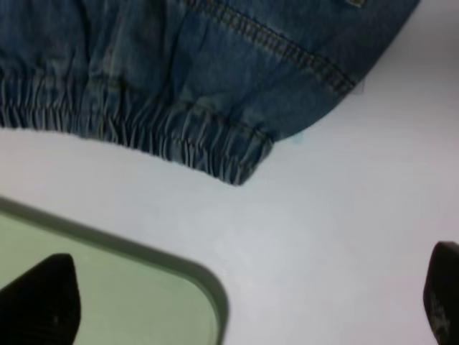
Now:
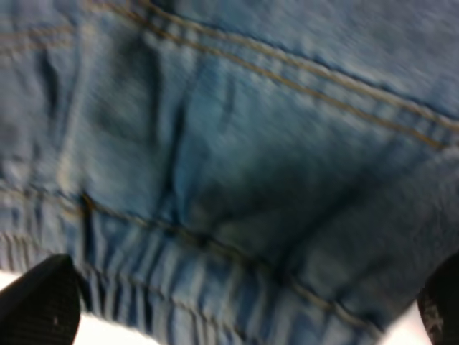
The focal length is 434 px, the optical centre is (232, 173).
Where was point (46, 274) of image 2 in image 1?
on the gripper
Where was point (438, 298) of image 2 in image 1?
on the gripper
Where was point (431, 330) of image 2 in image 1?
on the gripper
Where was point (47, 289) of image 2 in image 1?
on the gripper
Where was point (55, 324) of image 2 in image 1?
on the gripper
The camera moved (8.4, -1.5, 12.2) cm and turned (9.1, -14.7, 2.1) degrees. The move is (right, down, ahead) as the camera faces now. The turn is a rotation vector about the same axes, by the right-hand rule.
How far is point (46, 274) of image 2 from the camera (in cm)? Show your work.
In image 1: it moves with the camera, so can't triangulate
Estimated depth ≈ 11.0 cm
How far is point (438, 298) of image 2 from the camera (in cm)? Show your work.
In image 1: it moves with the camera, so can't triangulate
Estimated depth ≈ 11.4 cm
